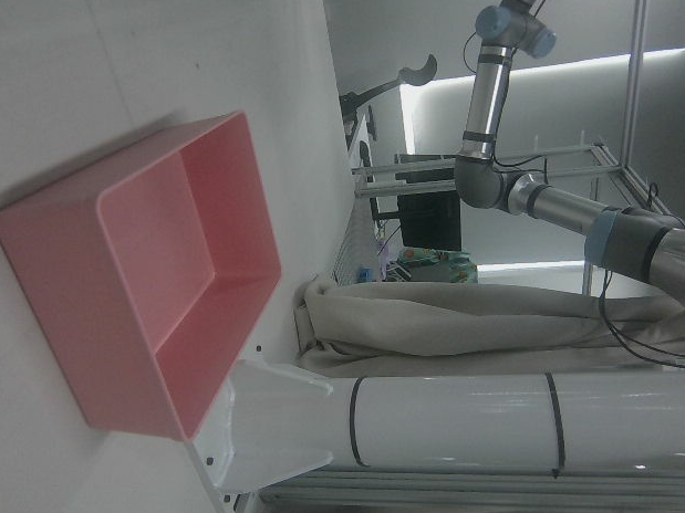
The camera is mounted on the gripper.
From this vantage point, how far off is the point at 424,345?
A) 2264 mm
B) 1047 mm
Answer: B) 1047 mm
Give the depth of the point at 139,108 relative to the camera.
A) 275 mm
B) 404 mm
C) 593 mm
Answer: C) 593 mm
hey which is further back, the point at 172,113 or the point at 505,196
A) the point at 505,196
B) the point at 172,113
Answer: A) the point at 505,196
